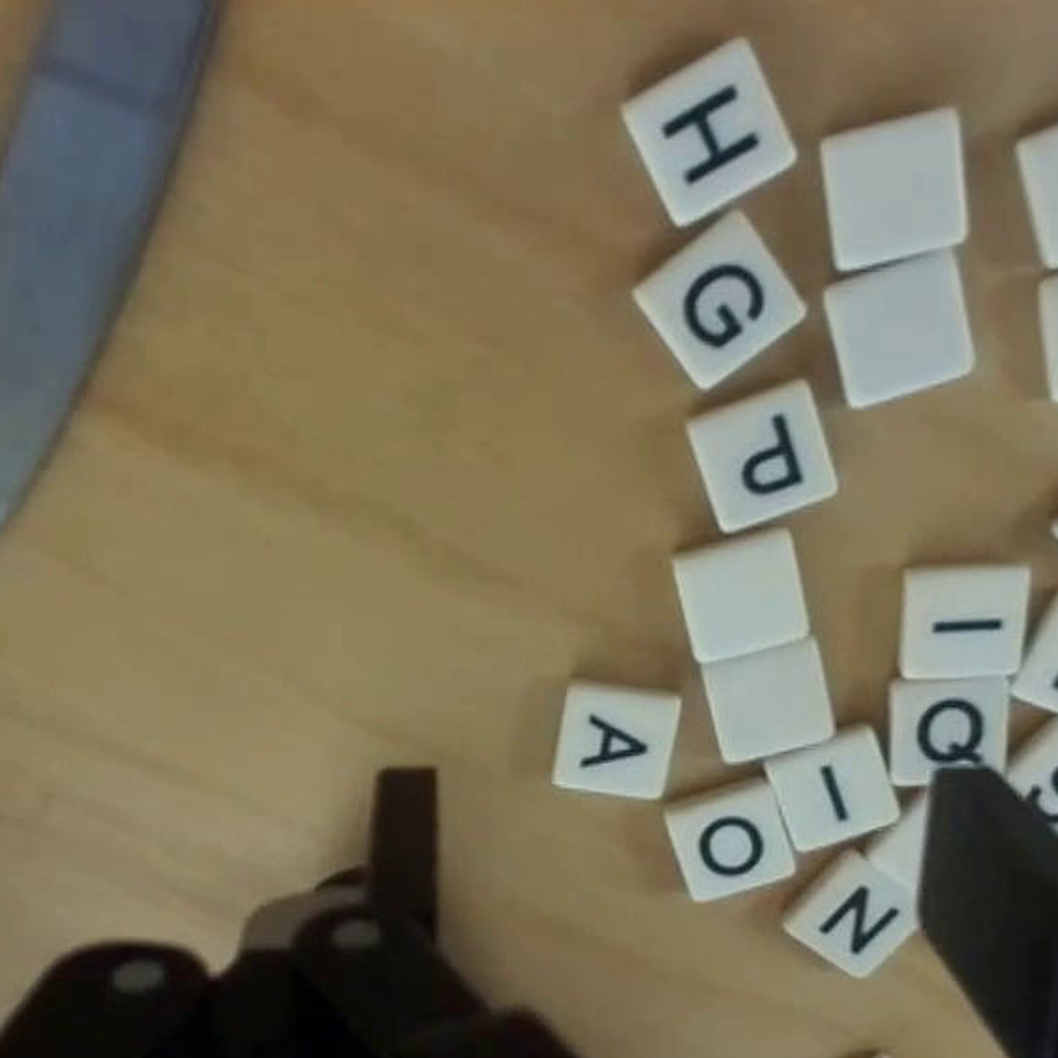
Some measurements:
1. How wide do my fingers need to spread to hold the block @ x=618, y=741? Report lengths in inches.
0.8 inches.
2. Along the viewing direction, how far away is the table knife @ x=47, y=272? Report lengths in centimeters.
20.0 centimeters.
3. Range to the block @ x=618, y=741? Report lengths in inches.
8.9 inches.
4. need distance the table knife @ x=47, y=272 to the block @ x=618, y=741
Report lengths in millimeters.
114 millimeters.
